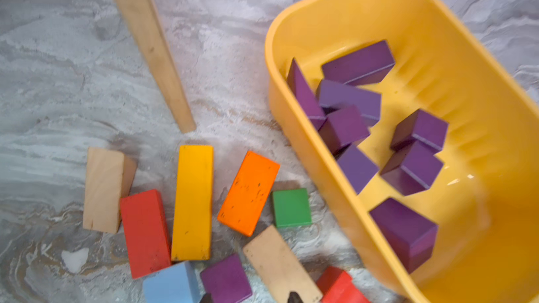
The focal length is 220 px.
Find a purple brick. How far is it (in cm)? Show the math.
Pixel: (224, 278)
Edges: (206, 292), (245, 275)
Span in pixels = √((245 - 206)² + (292 - 275)²) = 43 px
Real span ≈ 2.9 cm
Depth = focal length × real span / span in pixels = 220 × 2.9 / 43 = 14.8 cm
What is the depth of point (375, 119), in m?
0.211
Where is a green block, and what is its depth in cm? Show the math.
Pixel: (292, 211)
Edges: (290, 190), (294, 226)
Span in pixels = √((294 - 290)² + (226 - 190)²) = 36 px
Real span ≈ 2.9 cm
Depth = focal length × real span / span in pixels = 220 × 2.9 / 36 = 17.7 cm
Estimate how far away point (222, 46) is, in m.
0.242
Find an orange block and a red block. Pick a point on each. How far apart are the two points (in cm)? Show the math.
Orange block: at (239, 214), depth ≈ 16.9 cm
Red block: at (140, 207), depth ≈ 18.0 cm
Difference across the image ≈ 8.1 cm
Depth difference = 18.0 - 16.9 = 1.1 cm
Total distance = √(difference across the image² + depth difference²) = √(8.1² + 1.1²) = 8.2 cm
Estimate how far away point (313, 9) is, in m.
0.184
